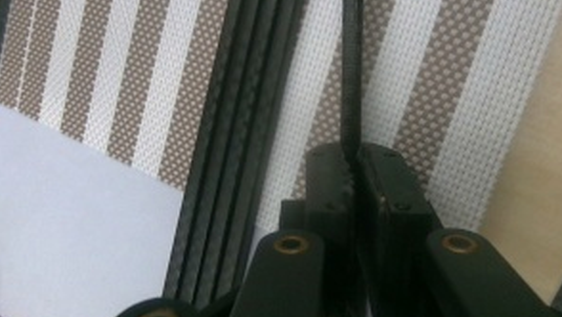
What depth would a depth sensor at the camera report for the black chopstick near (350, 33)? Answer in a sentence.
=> The black chopstick near (350, 33) sits about 10.6 centimetres away.
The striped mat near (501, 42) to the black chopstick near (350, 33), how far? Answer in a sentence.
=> My estimate is 3.7 centimetres.
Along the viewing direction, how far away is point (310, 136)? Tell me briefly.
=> Somewhere near 11.6 centimetres.
